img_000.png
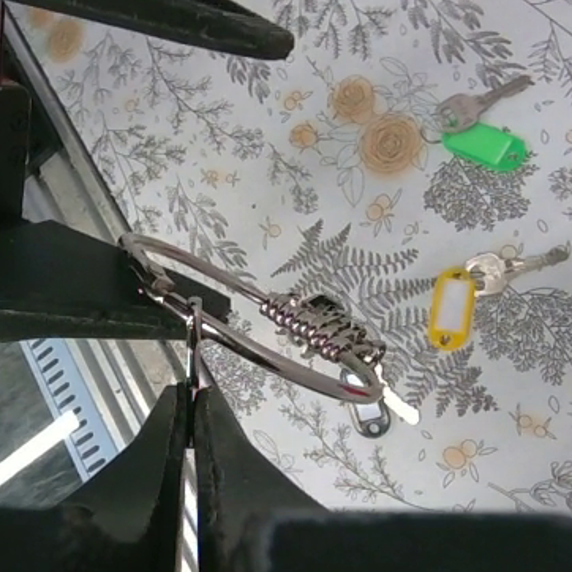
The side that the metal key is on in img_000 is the right.
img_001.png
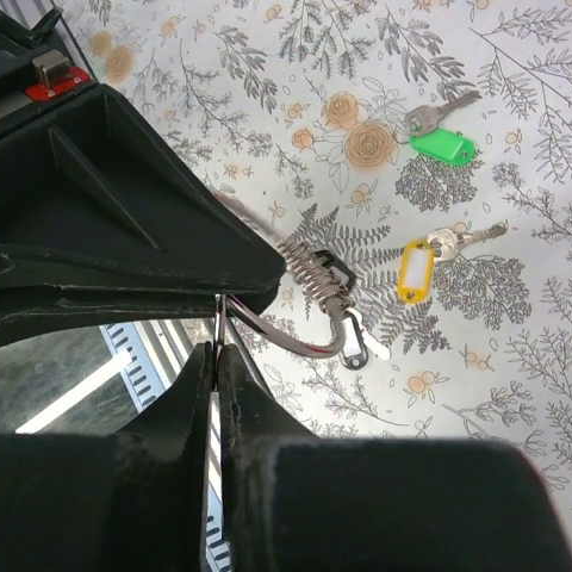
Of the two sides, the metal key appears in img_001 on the right.
